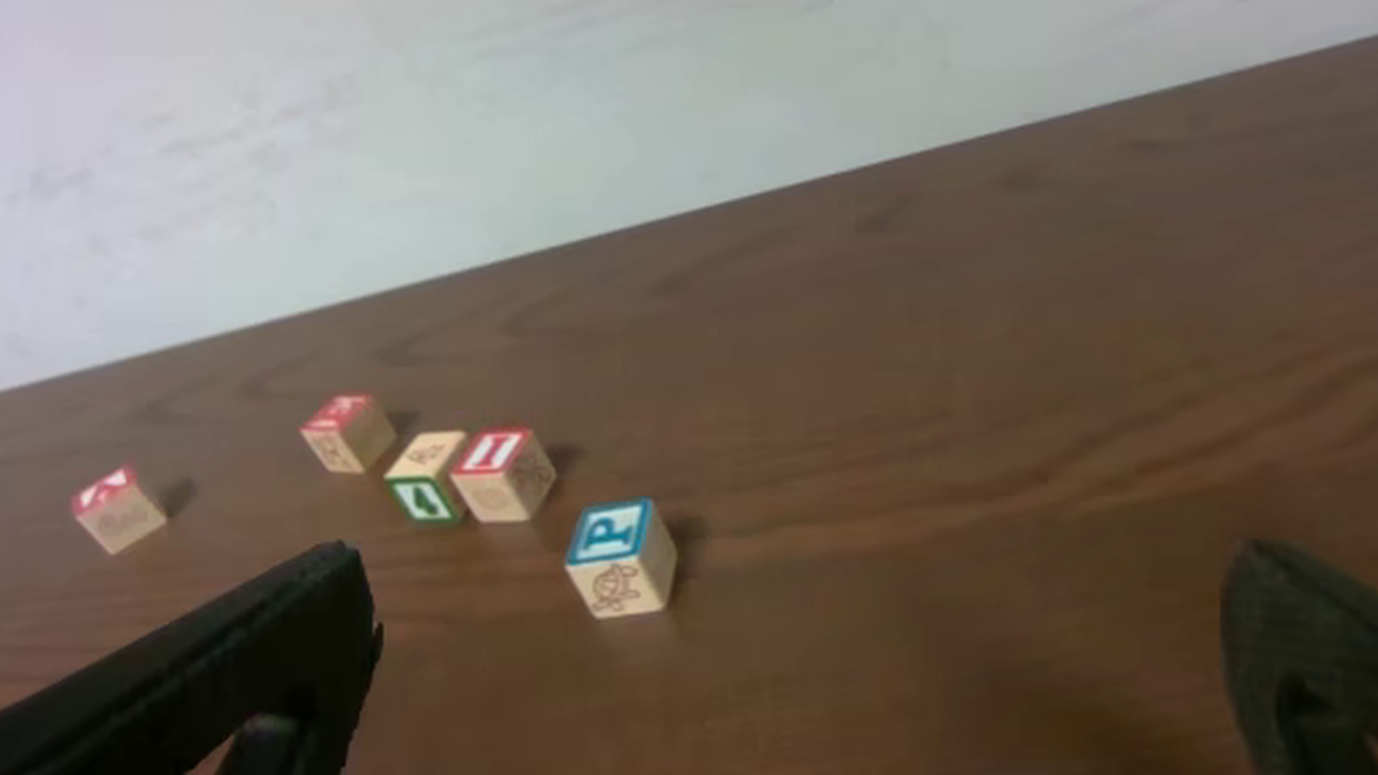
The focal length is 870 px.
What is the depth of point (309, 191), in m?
0.67
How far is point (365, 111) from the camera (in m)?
0.64
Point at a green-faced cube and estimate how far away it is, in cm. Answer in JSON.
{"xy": [419, 478], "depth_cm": 39.6}
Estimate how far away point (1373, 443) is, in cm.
30.1
